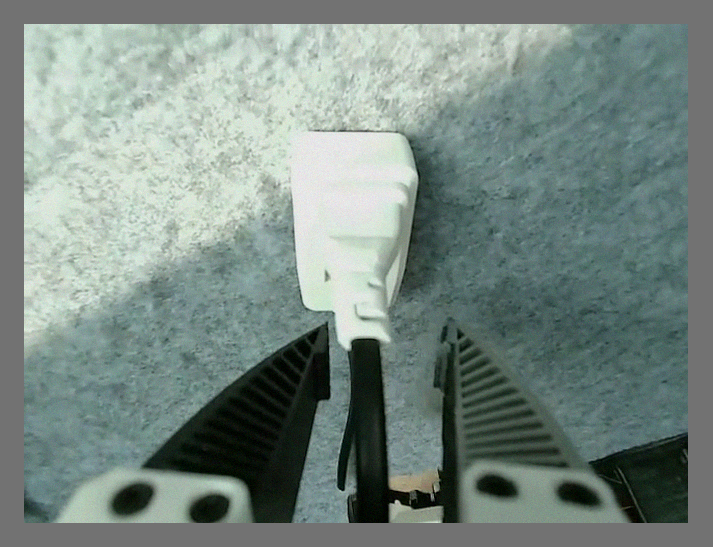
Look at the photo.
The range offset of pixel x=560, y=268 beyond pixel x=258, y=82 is 44 millimetres.
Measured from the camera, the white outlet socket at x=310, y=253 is 119 millimetres away.
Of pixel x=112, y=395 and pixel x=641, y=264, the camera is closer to pixel x=641, y=264.
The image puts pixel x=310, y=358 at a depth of 116 millimetres.
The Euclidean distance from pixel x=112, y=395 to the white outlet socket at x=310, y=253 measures 120 millimetres.
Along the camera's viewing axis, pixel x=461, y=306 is 164 millimetres out.
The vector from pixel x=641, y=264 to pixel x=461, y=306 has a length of 60 millimetres.
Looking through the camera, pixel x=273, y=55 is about 107 millimetres away.
